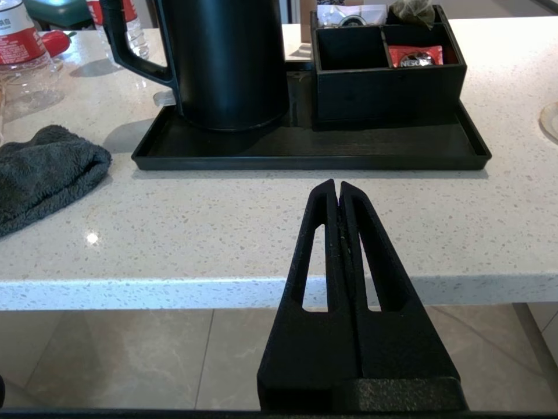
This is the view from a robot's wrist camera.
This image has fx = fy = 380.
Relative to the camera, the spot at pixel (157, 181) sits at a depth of 0.38 m.
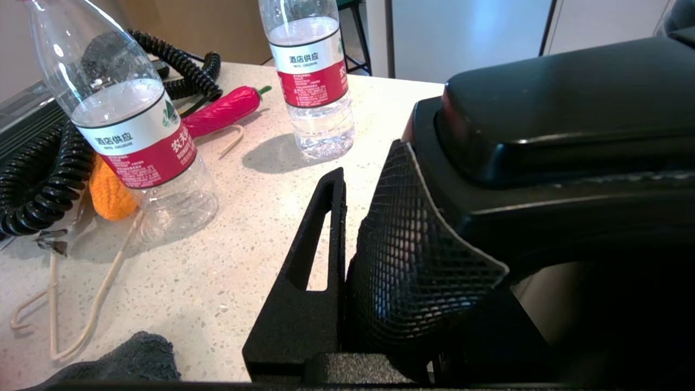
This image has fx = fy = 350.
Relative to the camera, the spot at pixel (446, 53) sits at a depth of 1.61 m.
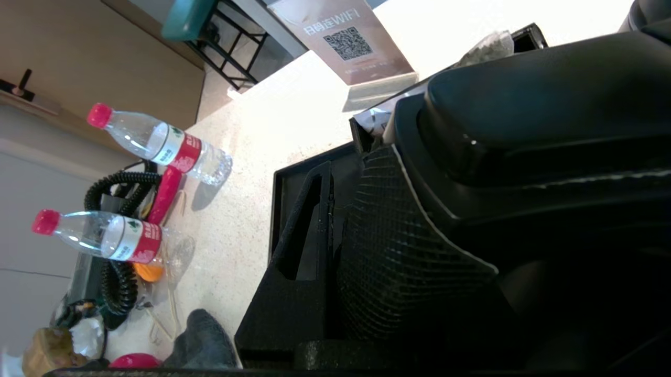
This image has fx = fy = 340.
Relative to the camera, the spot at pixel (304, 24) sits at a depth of 0.37 m.
